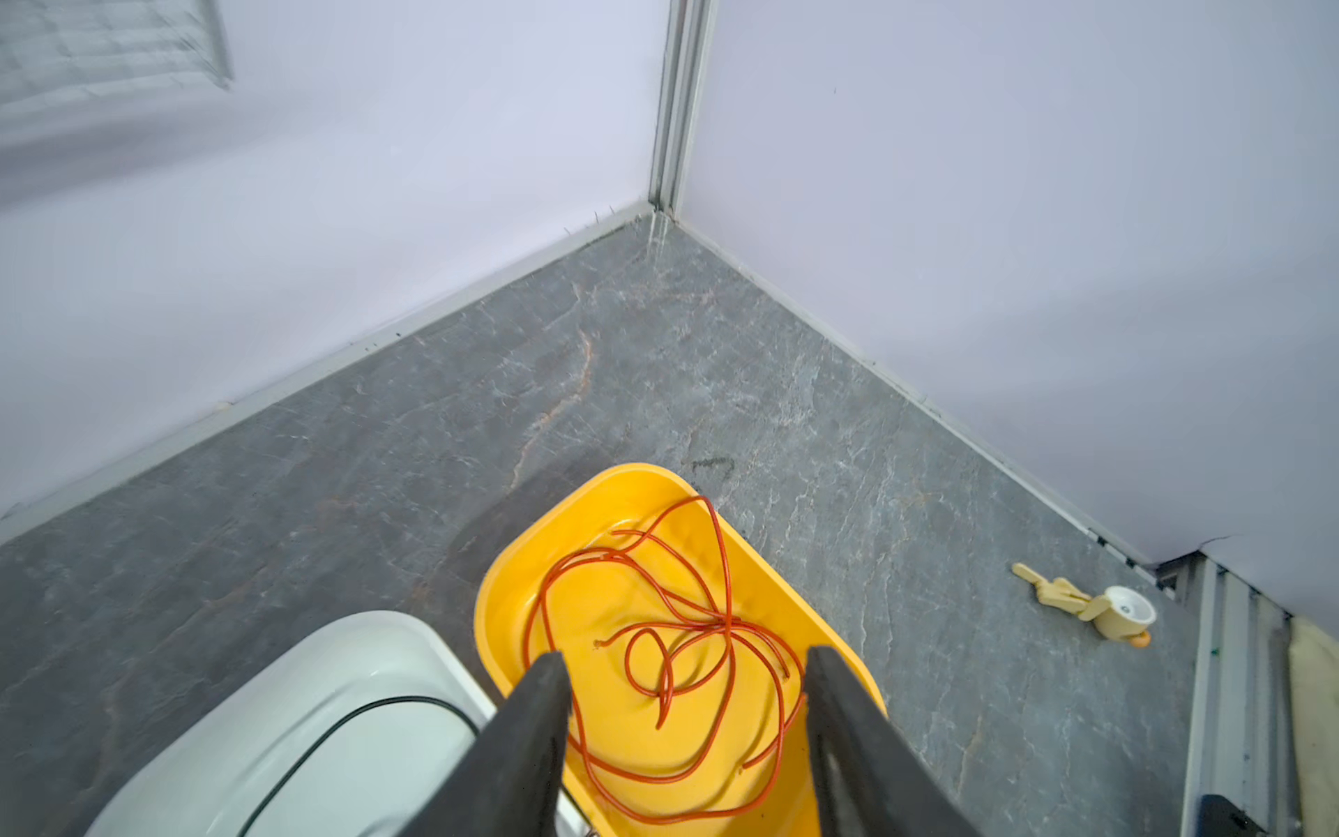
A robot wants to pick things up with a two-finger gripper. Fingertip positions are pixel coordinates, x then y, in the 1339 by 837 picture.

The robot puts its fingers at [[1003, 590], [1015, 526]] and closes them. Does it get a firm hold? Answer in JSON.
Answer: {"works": false, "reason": "slips"}

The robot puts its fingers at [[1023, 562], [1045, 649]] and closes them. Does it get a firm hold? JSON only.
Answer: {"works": false, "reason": "slips"}

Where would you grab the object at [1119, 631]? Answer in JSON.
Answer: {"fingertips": [[1066, 575], [1074, 628]]}

